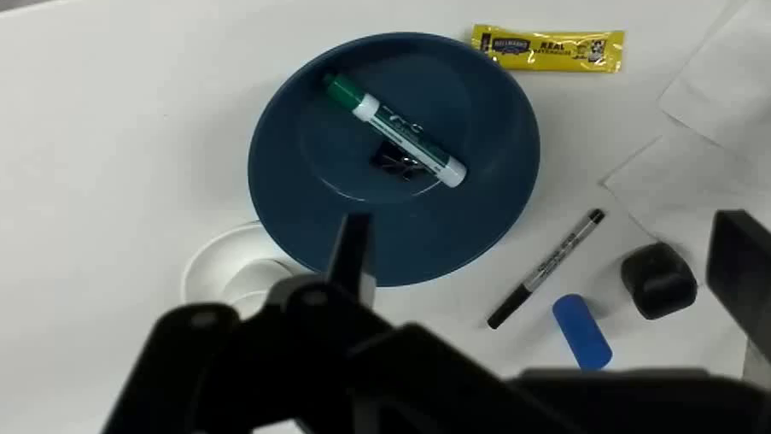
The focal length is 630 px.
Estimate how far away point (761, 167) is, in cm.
51.1
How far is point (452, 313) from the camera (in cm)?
52.7
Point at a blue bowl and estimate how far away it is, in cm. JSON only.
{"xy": [432, 225], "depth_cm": 43.9}
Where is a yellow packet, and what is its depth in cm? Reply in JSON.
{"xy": [560, 51], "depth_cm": 42.2}
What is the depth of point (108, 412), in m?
0.516
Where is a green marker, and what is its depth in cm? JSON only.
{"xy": [406, 135], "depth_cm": 41.6}
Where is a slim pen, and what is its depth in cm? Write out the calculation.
Location: (547, 269)
Opposite edges: (489, 326), (602, 209)
Apparent size = √((602 - 489)² + (326 - 209)²) = 163 px
Real size ≈ 13.8 cm
Depth = focal length × real size / apparent size = 630 × 13.8 / 163 = 53.3 cm
